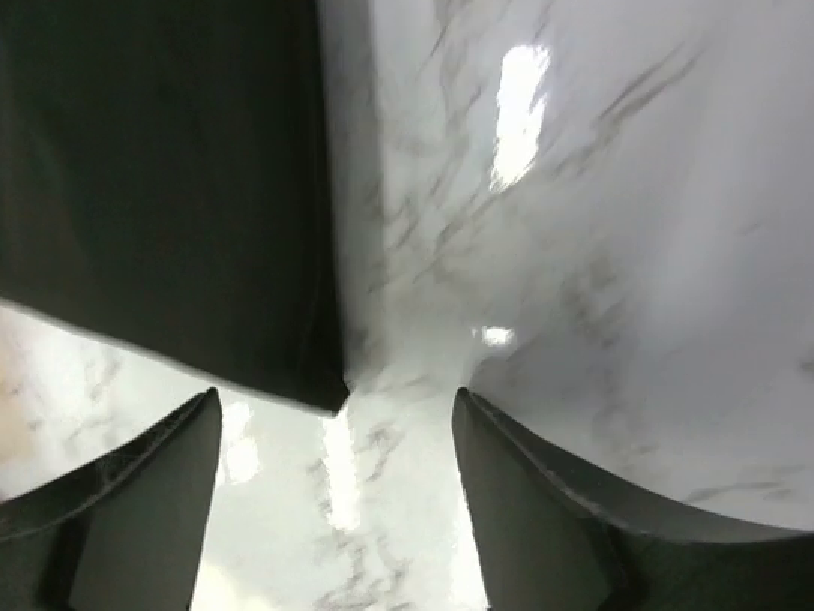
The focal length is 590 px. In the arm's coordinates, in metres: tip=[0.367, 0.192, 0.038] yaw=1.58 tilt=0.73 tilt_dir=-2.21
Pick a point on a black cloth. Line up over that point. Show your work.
Black cloth: pixel (126, 114)
Spot straight below the gripper: (382, 374)
Gap right in the image ≈ -0.073 m
Gap up in the image ≈ 0.067 m
Image right, in the arm's axes = (cos(yaw), sin(yaw)) = (cos(1.58), sin(1.58)) = (-0.009, 1.000)
Image up, in the arm's axes = (-sin(yaw), cos(yaw)) = (-1.000, -0.009)
Move = gap right · image right + gap up · image up = -0.073 · (-0.009, 1.000) + 0.067 · (-1.000, -0.009) = (-0.066, -0.074) m
Goal = tip + move = (0.367, 0.192) + (-0.066, -0.074) = (0.301, 0.118) m
Distance to move = √((-0.066)² + (-0.074)²) = 0.099 m
Lined up before the move (within 0.02 m)? 0.099 ≥ 0.02, so no
